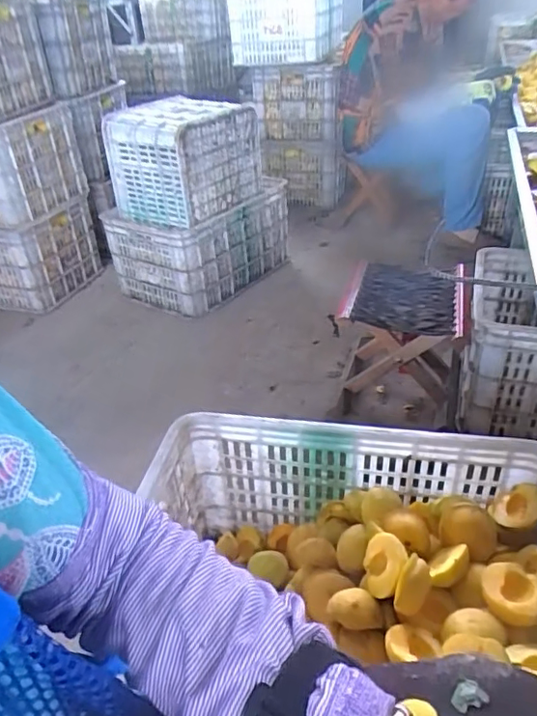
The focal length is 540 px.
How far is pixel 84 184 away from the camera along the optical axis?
1.748 meters

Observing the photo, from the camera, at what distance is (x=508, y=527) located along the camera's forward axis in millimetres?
689

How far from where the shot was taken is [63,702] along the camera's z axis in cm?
23.9

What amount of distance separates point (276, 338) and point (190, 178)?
0.478 m

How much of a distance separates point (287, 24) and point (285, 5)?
74mm

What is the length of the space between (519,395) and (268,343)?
63.9 centimetres

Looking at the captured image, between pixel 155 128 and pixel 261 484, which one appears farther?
pixel 155 128

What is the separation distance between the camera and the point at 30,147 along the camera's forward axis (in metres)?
1.494

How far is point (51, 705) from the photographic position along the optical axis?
9.17 inches

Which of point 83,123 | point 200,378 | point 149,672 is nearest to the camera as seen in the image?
point 149,672

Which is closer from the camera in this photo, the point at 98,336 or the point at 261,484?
the point at 261,484

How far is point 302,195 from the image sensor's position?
2.313 meters

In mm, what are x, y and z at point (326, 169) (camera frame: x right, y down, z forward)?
(233, -752, 2146)

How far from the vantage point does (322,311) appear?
1.539 m

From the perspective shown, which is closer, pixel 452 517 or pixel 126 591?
pixel 126 591

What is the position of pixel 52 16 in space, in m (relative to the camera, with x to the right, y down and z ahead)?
(-0.628, -0.993, 1.566)

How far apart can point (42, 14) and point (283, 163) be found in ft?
3.323

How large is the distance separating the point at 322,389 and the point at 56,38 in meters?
1.293

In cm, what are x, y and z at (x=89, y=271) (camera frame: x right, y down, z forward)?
(-60.7, -29.3, 182.5)

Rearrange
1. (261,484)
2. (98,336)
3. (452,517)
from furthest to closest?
(98,336) > (261,484) > (452,517)

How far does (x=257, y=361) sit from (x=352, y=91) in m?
1.110

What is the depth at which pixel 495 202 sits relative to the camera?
1913mm

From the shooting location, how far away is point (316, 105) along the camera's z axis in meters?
2.016
